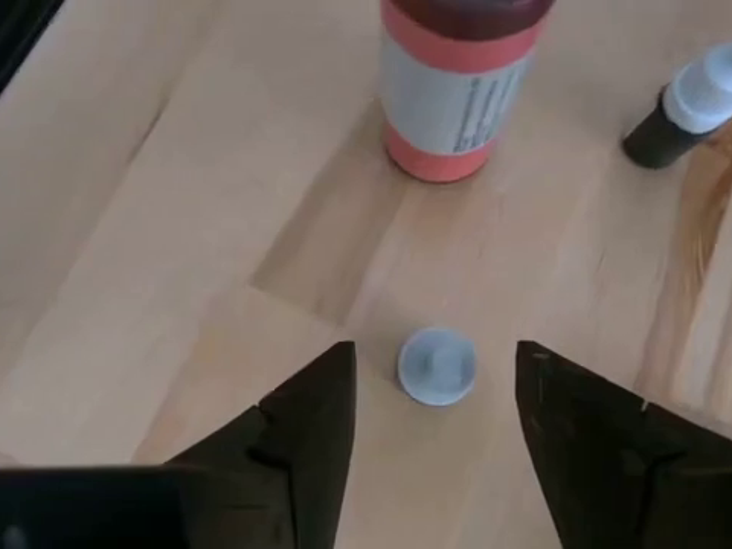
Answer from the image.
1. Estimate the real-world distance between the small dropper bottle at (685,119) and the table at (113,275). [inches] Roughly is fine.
7
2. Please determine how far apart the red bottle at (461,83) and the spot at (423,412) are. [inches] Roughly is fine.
3
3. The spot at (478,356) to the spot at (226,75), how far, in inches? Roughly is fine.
5
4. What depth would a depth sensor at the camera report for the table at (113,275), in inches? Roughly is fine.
6
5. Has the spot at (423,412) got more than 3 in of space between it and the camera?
yes
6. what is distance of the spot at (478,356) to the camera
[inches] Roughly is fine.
6
